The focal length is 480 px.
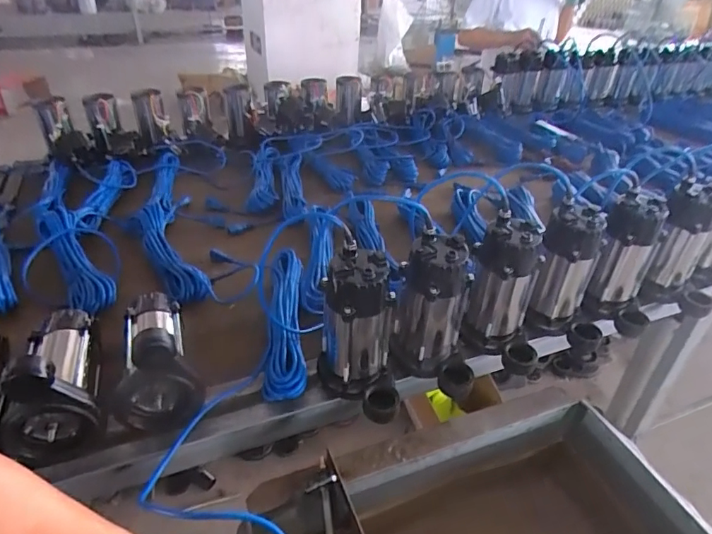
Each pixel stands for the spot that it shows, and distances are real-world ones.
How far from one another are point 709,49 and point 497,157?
115.2cm

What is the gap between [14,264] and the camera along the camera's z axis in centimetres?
98.0

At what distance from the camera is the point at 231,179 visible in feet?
4.420

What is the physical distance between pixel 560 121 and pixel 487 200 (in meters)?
0.635

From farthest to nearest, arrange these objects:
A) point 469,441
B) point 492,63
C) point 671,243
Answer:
point 492,63, point 671,243, point 469,441

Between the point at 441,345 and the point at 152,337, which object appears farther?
the point at 441,345

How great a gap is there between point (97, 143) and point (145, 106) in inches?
6.92

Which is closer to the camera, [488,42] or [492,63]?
[492,63]

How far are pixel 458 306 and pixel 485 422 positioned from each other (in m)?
0.181

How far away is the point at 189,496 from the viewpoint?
4.604 feet

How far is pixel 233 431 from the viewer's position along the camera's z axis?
0.727 m

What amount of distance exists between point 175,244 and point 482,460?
2.602 ft

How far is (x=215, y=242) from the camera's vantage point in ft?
3.568

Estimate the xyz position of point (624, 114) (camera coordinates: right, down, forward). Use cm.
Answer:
(101.8, -58.1, 183.5)

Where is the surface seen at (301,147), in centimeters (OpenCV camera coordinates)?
(-17.4, -37.8, 153.3)

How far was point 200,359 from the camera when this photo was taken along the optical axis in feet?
2.957

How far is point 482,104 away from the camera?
67.25 inches

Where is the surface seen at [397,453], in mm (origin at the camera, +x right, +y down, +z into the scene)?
(59, 268, 695)

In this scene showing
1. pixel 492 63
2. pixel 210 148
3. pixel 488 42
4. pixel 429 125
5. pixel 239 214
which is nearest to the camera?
pixel 239 214

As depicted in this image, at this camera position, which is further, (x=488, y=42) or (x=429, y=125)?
(x=488, y=42)

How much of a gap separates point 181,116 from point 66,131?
300mm

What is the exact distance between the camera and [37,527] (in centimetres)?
34.5

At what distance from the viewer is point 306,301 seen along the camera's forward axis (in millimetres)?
903
